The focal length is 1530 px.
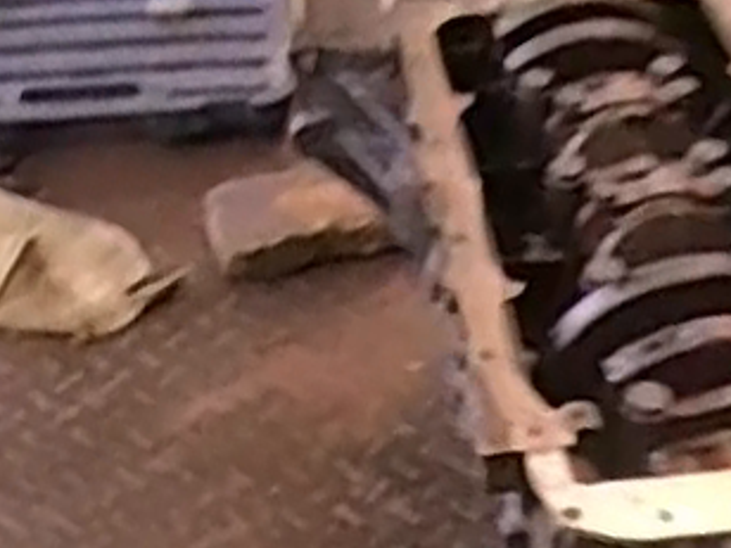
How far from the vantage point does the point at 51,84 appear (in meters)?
1.34

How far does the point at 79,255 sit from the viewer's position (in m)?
1.21

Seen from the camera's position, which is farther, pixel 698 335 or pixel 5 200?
pixel 5 200

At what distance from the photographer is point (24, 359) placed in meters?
1.14

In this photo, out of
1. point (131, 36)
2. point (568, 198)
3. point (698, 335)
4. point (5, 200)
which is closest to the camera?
point (698, 335)

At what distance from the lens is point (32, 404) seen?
1102 mm

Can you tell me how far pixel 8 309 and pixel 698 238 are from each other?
0.59m

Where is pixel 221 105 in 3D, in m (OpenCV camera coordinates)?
(-0.127, -0.148, 1.340)

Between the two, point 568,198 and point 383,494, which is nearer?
point 568,198

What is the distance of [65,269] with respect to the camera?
1.20 metres

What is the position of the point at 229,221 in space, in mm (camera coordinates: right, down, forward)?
(-108, -41, 1209)

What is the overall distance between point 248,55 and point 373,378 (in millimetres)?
397

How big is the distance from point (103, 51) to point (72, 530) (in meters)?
0.52

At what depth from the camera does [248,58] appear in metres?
1.38

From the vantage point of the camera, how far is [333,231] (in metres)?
1.20

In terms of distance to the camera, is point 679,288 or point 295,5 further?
point 295,5

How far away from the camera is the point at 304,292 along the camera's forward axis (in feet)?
3.90

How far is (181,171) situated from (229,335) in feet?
0.68

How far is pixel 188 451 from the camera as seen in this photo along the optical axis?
1.06 m

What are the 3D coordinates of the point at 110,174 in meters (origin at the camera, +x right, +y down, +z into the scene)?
(-0.218, -0.085, 1.295)

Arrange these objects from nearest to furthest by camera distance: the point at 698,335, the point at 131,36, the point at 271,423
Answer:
1. the point at 698,335
2. the point at 271,423
3. the point at 131,36

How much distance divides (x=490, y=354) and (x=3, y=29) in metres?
0.82

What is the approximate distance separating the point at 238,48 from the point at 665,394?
2.520 feet
